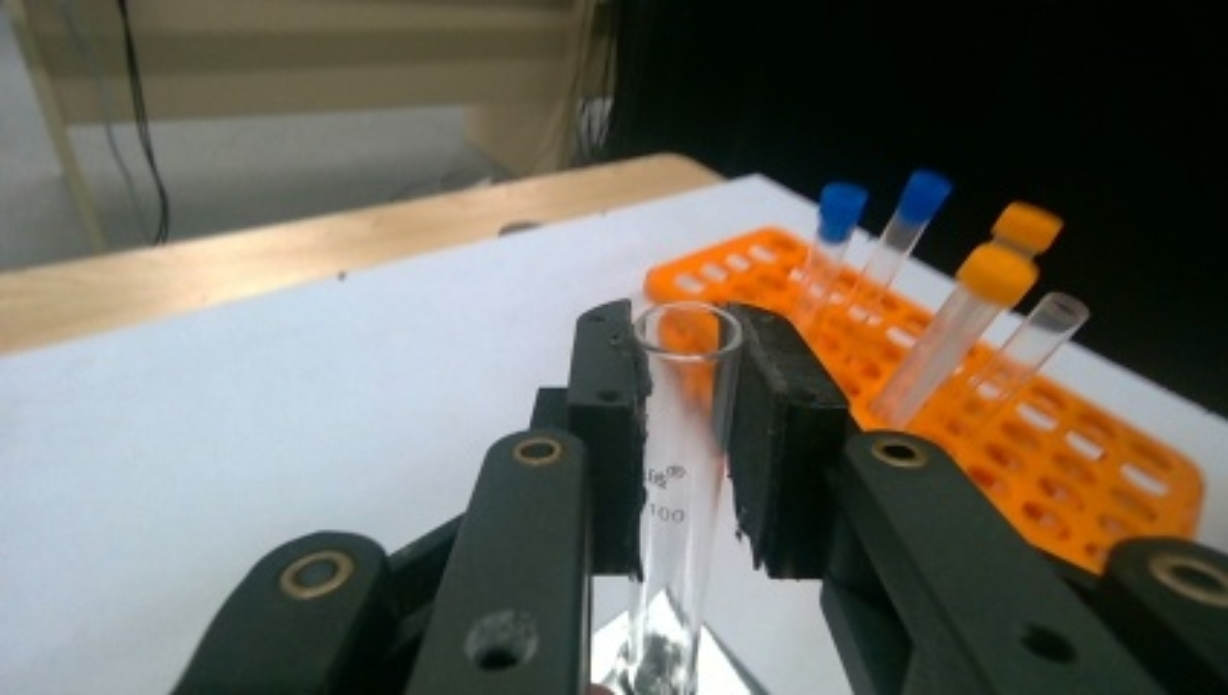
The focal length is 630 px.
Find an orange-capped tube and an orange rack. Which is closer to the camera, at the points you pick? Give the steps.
Orange-capped tube: at (994, 279), depth ≈ 20.5 cm
Orange rack: at (1090, 485), depth ≈ 25.6 cm
Compare the depths: 20.5 < 25.6
Closer: orange-capped tube
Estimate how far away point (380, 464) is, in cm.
25.8
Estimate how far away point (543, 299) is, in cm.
37.2
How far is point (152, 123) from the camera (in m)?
1.245
